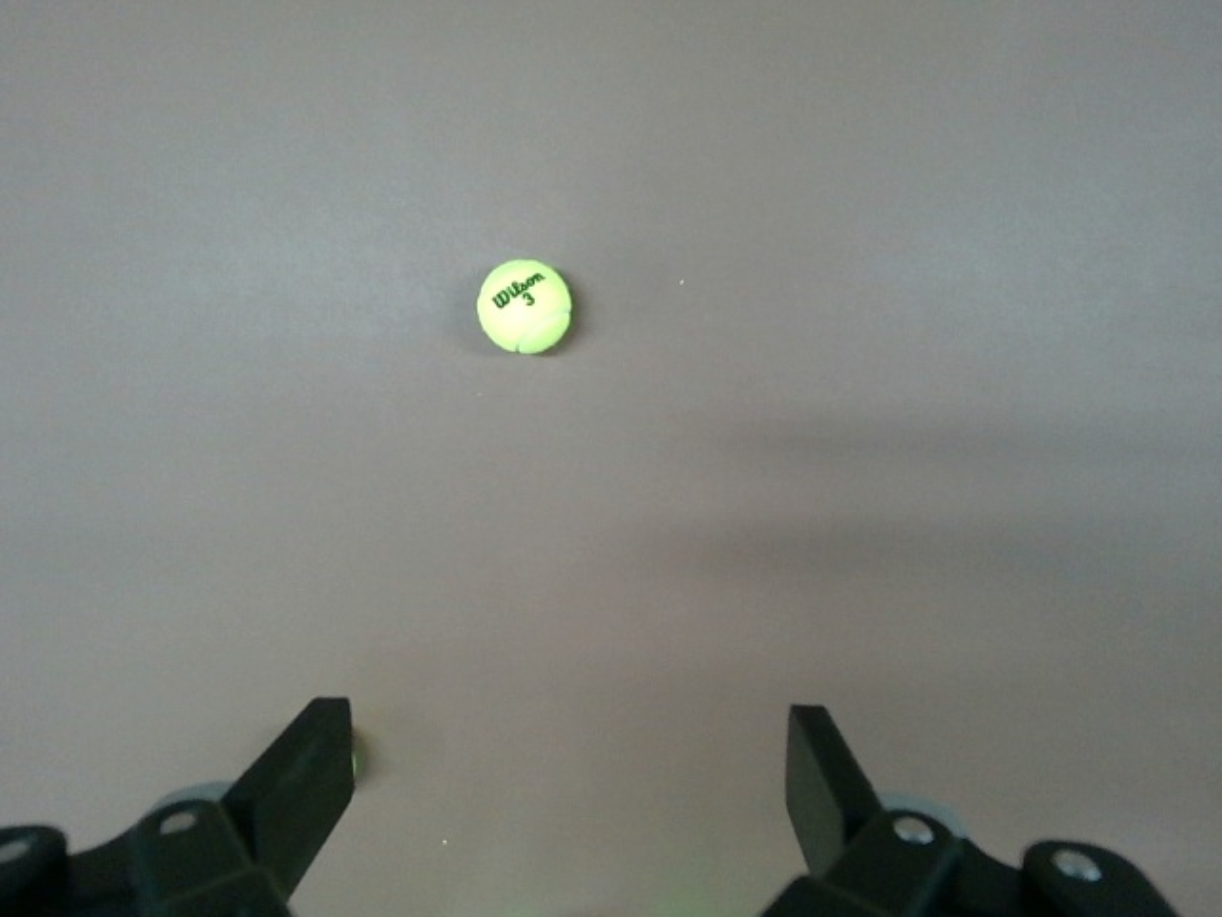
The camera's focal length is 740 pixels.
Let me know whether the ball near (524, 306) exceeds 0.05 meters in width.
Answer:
Yes.
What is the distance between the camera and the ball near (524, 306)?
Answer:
0.526 meters from the camera.
